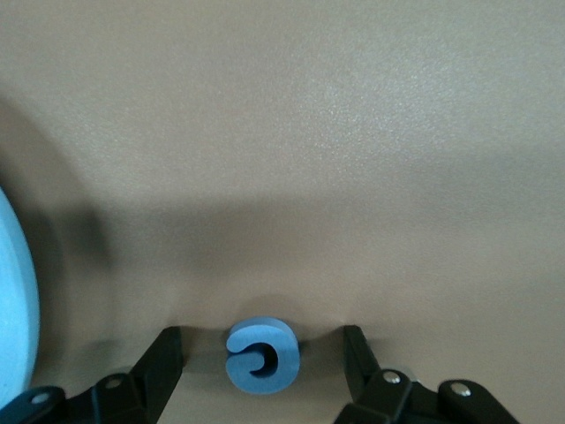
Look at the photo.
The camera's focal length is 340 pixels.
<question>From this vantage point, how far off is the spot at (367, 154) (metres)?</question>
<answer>~0.137 metres</answer>
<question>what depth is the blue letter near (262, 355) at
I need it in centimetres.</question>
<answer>~14.3 centimetres</answer>
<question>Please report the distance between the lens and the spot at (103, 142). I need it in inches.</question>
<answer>~5.4 inches</answer>
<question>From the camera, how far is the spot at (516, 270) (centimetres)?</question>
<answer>~14.2 centimetres</answer>
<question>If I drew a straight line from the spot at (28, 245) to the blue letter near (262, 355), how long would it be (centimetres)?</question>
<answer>~10.9 centimetres</answer>
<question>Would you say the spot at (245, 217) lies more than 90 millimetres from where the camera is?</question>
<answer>yes</answer>
